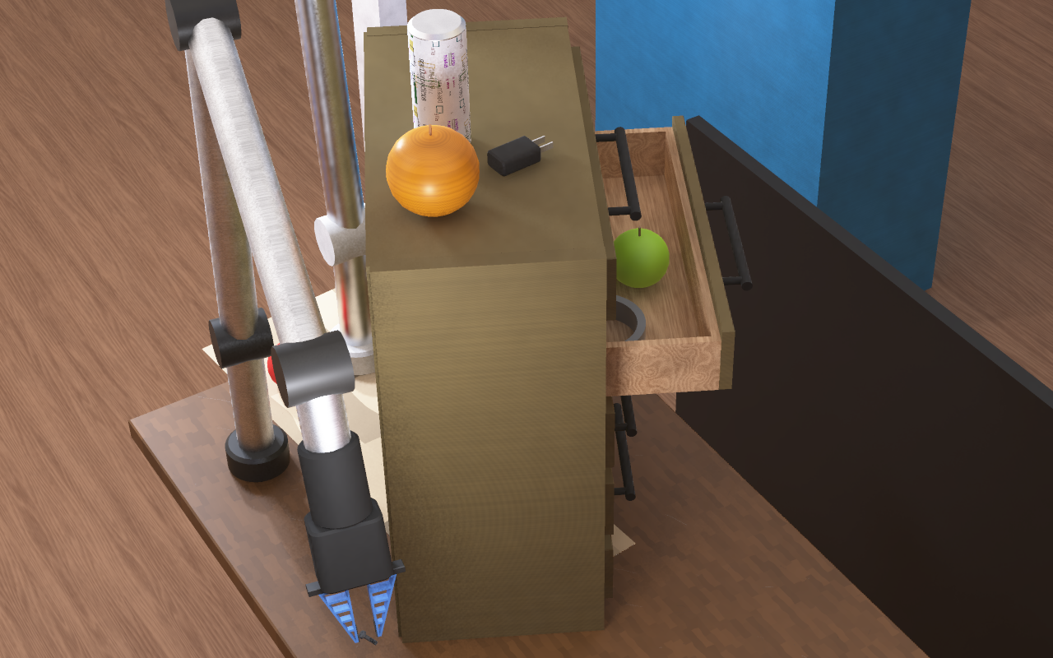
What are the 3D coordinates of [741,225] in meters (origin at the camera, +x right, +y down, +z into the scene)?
(0.274, -0.131, 2.516)

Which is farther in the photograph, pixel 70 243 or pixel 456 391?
pixel 70 243

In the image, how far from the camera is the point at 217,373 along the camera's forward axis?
3394 millimetres

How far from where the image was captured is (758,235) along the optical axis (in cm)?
248.8

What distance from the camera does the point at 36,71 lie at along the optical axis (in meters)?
4.17

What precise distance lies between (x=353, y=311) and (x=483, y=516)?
46.6 centimetres

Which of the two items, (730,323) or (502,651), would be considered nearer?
(730,323)

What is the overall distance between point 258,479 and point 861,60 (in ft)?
4.45

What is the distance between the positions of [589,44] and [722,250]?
1715 mm

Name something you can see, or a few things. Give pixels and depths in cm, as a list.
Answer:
- plug (517, 155): 182.4 cm

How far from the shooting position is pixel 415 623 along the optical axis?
2002mm

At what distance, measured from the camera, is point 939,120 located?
10.795 ft

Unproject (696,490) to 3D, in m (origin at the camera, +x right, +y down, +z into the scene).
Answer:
(0.188, 0.179, 2.185)

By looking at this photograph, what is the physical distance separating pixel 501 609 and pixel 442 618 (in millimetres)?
60

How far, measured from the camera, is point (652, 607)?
6.730ft

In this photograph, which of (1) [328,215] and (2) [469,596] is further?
(1) [328,215]

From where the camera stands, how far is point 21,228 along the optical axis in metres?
3.74

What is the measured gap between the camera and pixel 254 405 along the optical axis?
7.065 feet
